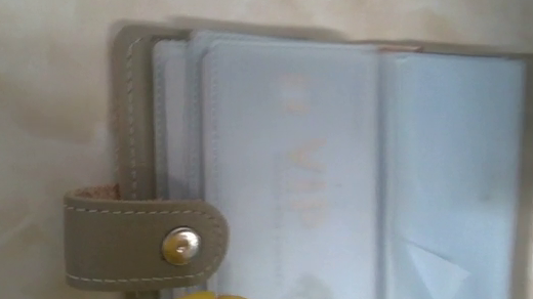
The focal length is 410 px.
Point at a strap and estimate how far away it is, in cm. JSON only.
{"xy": [114, 235], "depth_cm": 9.3}
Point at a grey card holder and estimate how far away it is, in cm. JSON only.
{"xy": [351, 182], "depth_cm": 12.4}
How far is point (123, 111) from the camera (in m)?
0.108
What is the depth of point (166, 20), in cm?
11.3
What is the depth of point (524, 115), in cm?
16.5
